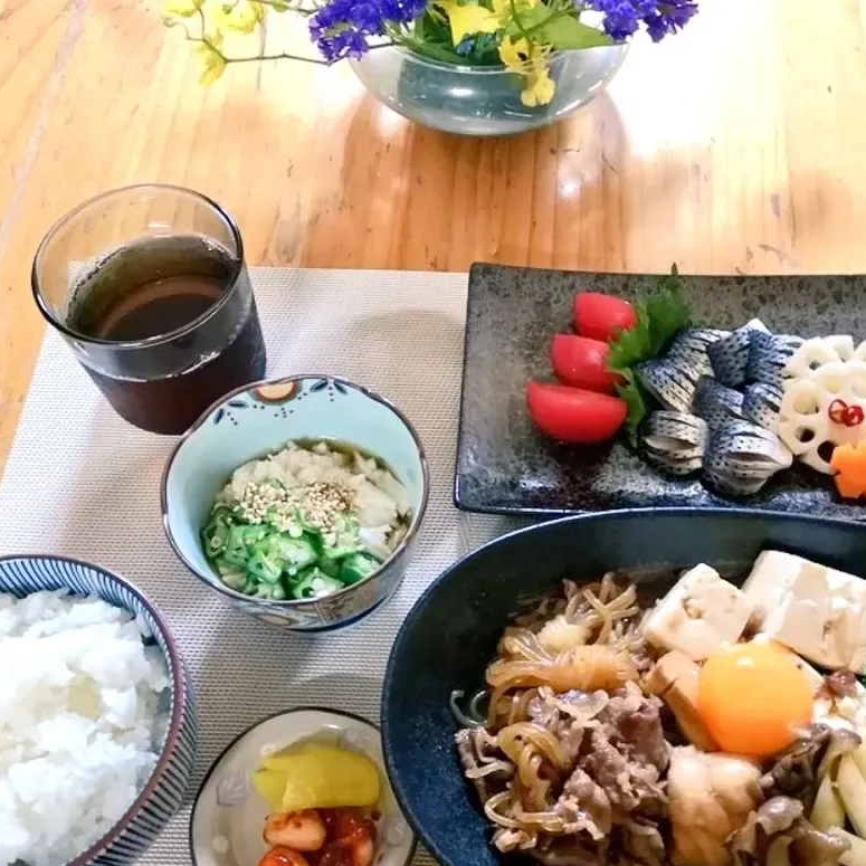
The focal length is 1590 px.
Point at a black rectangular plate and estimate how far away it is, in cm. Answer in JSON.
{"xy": [719, 301], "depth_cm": 66.7}
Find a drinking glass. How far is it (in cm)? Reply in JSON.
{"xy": [152, 302], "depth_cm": 62.2}
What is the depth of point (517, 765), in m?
0.546
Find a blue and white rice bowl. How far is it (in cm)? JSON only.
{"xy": [266, 435], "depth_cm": 60.4}
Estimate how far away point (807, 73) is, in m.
0.747
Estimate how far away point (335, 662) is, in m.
0.597
